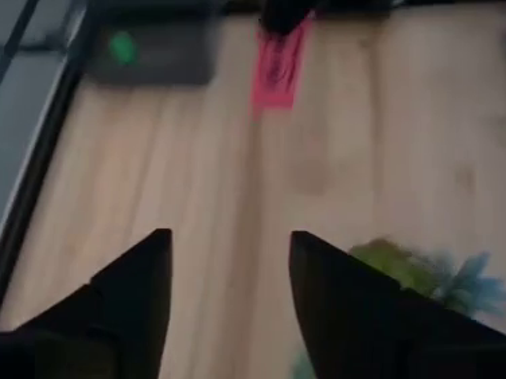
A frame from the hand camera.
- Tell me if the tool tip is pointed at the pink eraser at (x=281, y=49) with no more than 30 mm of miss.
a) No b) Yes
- a
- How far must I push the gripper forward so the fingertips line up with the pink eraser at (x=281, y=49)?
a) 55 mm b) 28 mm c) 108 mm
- c
